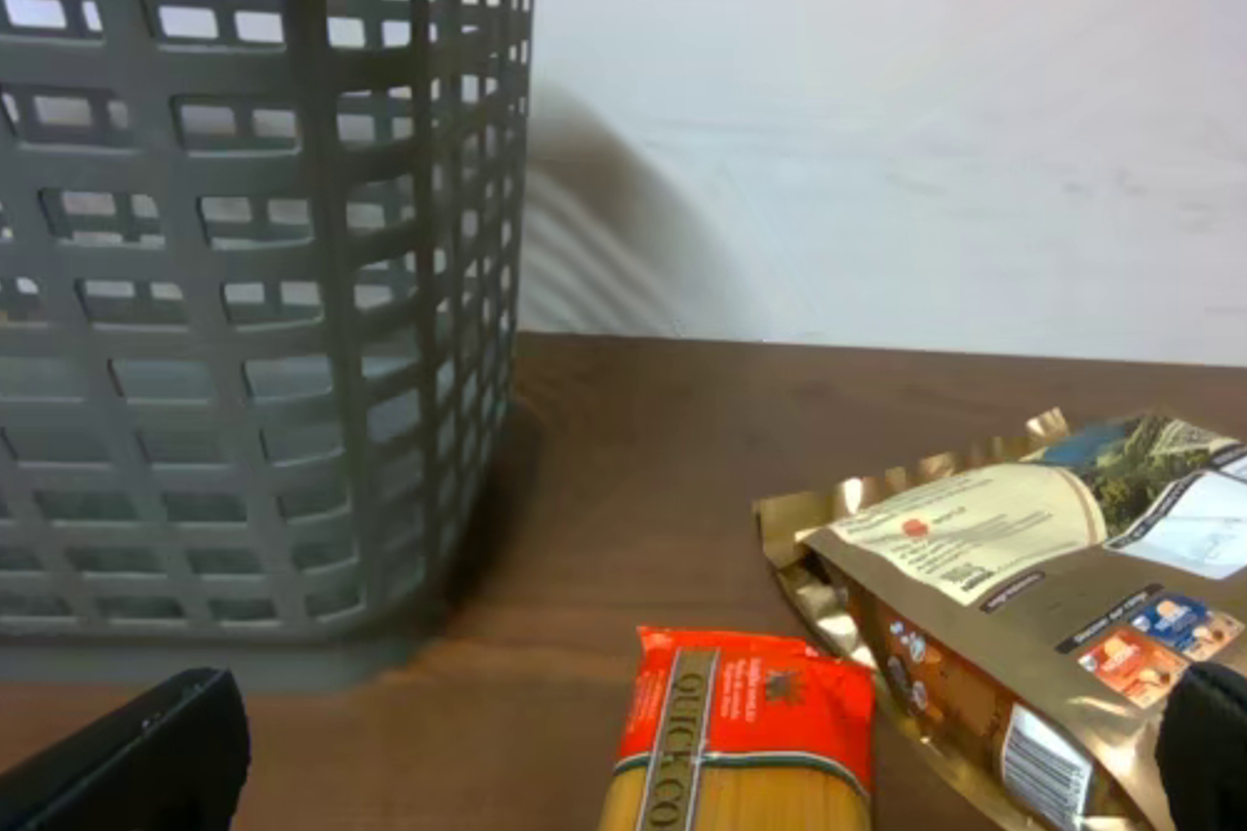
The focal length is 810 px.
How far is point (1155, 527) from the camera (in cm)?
30.2
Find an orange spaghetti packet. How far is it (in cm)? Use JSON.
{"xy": [741, 772], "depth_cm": 25.5}
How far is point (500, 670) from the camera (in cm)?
33.0
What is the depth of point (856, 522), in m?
0.35
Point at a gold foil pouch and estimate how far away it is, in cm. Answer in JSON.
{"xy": [1101, 610], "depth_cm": 26.3}
